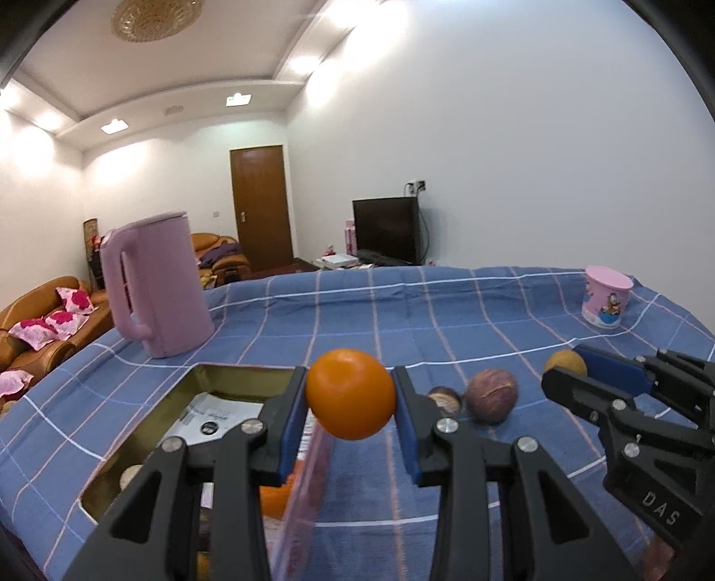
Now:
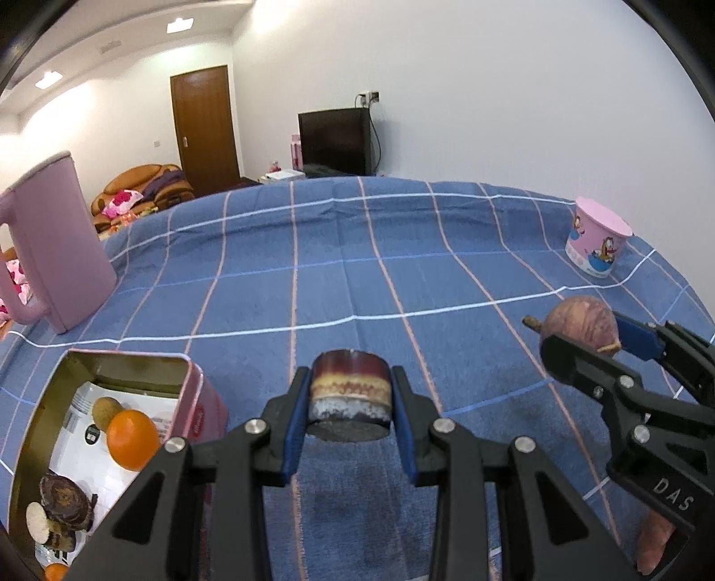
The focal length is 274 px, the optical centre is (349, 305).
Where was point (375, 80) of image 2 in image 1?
[421, 170]
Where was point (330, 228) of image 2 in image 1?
[400, 305]
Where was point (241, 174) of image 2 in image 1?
[295, 255]
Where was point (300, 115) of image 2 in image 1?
[355, 202]
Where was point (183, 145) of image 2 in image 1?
[241, 220]
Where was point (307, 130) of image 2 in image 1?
[360, 216]
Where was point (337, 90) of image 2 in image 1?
[387, 178]
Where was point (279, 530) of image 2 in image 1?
[379, 481]
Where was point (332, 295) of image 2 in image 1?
[406, 350]
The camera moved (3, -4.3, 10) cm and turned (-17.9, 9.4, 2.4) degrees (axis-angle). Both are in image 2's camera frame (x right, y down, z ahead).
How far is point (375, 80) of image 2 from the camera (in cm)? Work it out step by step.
Match in image 1: (421, 170)
Lens distortion: too large to triangulate
Depth by eye ≈ 120.0 cm
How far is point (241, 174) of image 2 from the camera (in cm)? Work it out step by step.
Match in image 1: (295, 255)
Lens distortion: too large to triangulate
Depth by eye ≈ 380.9 cm
